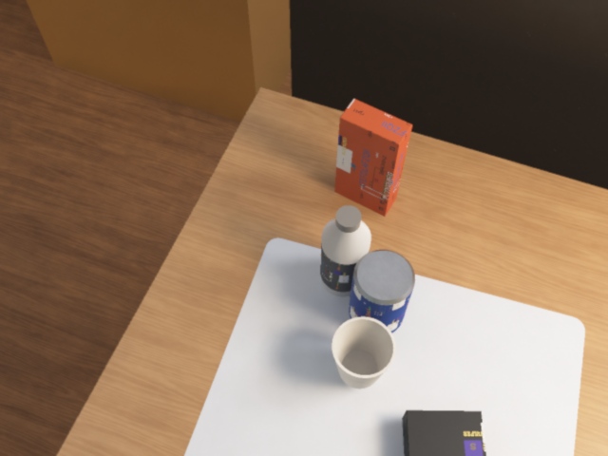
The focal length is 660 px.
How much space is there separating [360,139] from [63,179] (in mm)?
1453

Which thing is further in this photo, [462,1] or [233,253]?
[462,1]

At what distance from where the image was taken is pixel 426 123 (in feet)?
4.066

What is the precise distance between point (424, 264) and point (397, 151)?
0.181 m

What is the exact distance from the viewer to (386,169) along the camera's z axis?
2.822 feet

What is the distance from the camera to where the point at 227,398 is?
0.816 metres

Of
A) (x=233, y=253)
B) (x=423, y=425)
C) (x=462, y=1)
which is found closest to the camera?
(x=423, y=425)

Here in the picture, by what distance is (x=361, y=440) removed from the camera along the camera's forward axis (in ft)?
2.591

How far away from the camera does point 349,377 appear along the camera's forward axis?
77.3 cm

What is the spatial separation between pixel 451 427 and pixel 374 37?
0.659 meters

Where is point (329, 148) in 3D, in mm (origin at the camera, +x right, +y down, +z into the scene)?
(39, -122, 1014)

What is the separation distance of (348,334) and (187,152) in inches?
55.53

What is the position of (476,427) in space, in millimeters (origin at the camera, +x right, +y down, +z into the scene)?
(200, 231, 759)

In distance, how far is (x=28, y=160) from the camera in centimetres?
208.3

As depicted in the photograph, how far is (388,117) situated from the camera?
2.715 ft

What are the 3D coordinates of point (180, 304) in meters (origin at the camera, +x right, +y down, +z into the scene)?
(-0.163, 0.101, 0.881)

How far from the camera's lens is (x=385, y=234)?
3.072ft

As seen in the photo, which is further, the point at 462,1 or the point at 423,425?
the point at 462,1

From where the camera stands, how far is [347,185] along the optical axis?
94.1cm

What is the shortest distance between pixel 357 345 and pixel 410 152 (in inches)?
13.12

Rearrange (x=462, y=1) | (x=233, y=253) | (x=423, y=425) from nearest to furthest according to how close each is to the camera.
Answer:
(x=423, y=425) → (x=233, y=253) → (x=462, y=1)

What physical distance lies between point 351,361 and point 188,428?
216 mm
